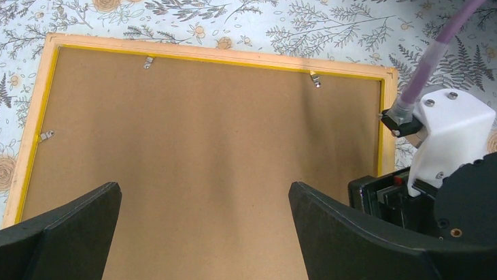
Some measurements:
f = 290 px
**Which is closest to the pincers, the board located at x=206, y=128 or the metal clip located at x=46, y=135? Answer in JSON.**
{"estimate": "board"}

